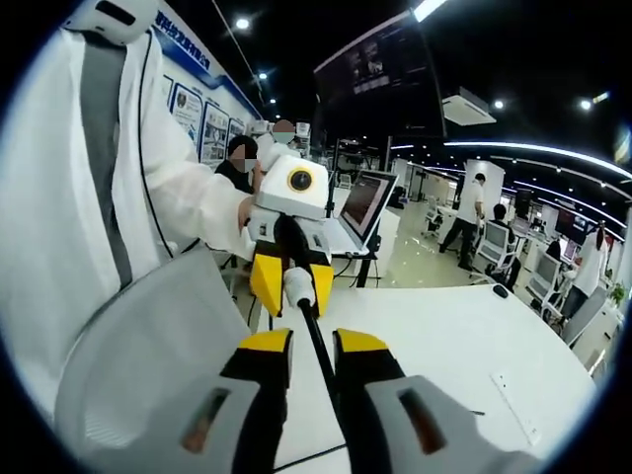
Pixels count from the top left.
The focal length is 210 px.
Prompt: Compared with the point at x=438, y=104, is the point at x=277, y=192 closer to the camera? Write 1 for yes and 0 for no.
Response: 1

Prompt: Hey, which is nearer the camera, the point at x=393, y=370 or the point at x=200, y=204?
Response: point at x=393, y=370

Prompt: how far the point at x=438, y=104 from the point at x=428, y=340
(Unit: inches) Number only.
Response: 23.1

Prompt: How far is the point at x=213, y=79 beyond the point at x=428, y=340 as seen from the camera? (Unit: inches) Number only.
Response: 53.6

